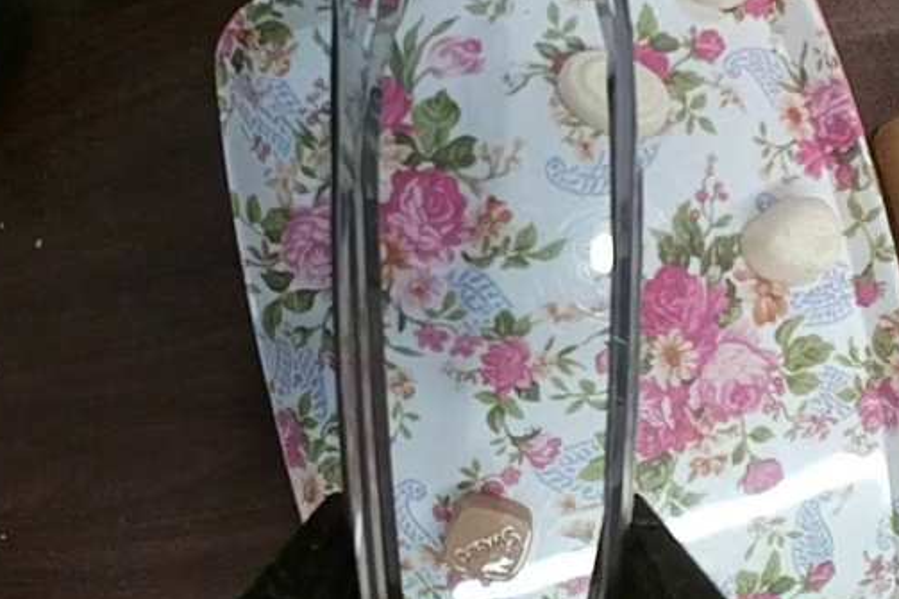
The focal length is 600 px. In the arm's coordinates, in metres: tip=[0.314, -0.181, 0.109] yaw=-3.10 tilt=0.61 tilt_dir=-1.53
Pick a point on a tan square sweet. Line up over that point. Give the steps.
Tan square sweet: at (490, 528)
Going straight down, the gripper lands at: (482, 434)
Offset right in the image ≈ 0.003 m
Offset up in the image ≈ -0.029 m
Image right, in the arm's axes = (cos(yaw), sin(yaw)) = (cos(-3.10), sin(-3.10)) = (-0.999, -0.042)
Image up, in the arm's axes = (-sin(yaw), cos(yaw)) = (0.042, -0.999)
Move = offset right × image right + offset up × image up = 0.003 × (-0.999, -0.042) + (-0.029) × (0.042, -0.999) = (-0.004, 0.029) m
Target = tip + move = (0.314, -0.181) + (-0.004, 0.029) = (0.310, -0.152) m
Length of the move = √((-0.004)² + 0.029²) = 0.029 m
Lined up already (within 0.02 m)? 0.029 ≥ 0.02, so no
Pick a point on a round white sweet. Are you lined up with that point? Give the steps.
Round white sweet: at (792, 242)
Going straight down, the gripper lands at: (482, 434)
Offset right in the image ≈ 0.100 m
Offset up in the image ≈ 0.059 m
Image right, in the arm's axes = (cos(yaw), sin(yaw)) = (cos(-3.10), sin(-3.10)) = (-0.999, -0.042)
Image up, in the arm's axes = (-sin(yaw), cos(yaw)) = (0.042, -0.999)
Move = offset right × image right + offset up × image up = 0.100 × (-0.999, -0.042) + 0.059 × (0.042, -0.999) = (-0.097, -0.063) m
Target = tip + move = (0.314, -0.181) + (-0.097, -0.063) = (0.217, -0.244) m
Length of the move = √((-0.097)² + (-0.063)²) = 0.116 m
Lined up (within 0.02 m)? 0.116 ≥ 0.02, so no
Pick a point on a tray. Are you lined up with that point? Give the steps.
Tray: at (785, 456)
Going straight down, the gripper lands at: (482, 434)
Offset right in the image ≈ 0.105 m
Offset up in the image ≈ -0.014 m
Image right, in the arm's axes = (cos(yaw), sin(yaw)) = (cos(-3.10), sin(-3.10)) = (-0.999, -0.042)
Image up, in the arm's axes = (-sin(yaw), cos(yaw)) = (0.042, -0.999)
Move = offset right × image right + offset up × image up = 0.105 × (-0.999, -0.042) + (-0.014) × (0.042, -0.999) = (-0.105, 0.010) m
Target = tip + move = (0.314, -0.181) + (-0.105, 0.010) = (0.209, -0.171) m
Length of the move = √((-0.105)² + 0.010²) = 0.105 m
Lined up (within 0.02 m)? 0.105 ≥ 0.02, so no
